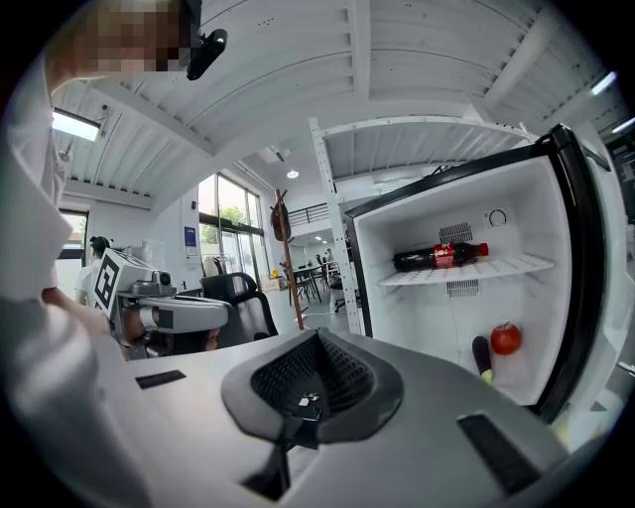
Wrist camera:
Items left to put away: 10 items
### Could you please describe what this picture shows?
A fisheye view from a gripper shows an open mini fridge holding a dark bottle with a red label and cap, a red tomato-like item and an eggplant, in a bright white room with chairs and large windows.

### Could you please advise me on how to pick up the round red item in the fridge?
Grip it gently to avoid bruising.

### Tell me the distance from the viewpoint to pixel x=294, y=252. Answer in a sentence.
Judging by eye, pixel x=294, y=252 is 633 cm from the camera.

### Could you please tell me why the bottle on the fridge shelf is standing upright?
The bottle is actually lying on its side.

### Between the cola bottle seen at x=439, y=257 and pixel x=282, y=181, what's the distance? Answer in a sentence.
The distance from the cola bottle seen at x=439, y=257 to pixel x=282, y=181 is 679 cm.

### Where along the depth axis is the cola bottle seen at x=439, y=257, counting from the camera? Answer in a sentence.
Seen from the camera, the cola bottle seen at x=439, y=257 lies at a depth of 30 cm.

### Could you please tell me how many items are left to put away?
There are 10 items left to put away.

